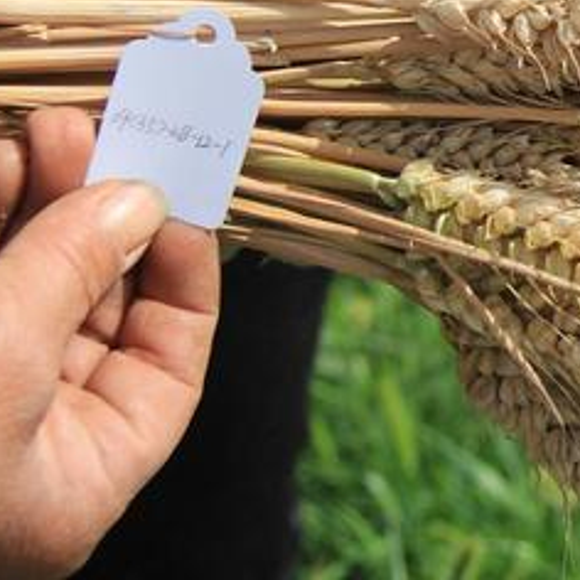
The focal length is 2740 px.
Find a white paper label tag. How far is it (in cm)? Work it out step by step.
Location: (180, 116)
Edges: (173, 217), (200, 11)
Size in the image = sqrt((200 - 173)**2 + (217 - 11)**2) = 208 px
Physical size ~ 5.0 cm
Depth = focal length * physical size / size in the image = 2740 * 5.0 / 208 = 65.9 cm
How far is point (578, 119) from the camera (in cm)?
66.4
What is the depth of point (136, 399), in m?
0.66
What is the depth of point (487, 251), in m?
0.65
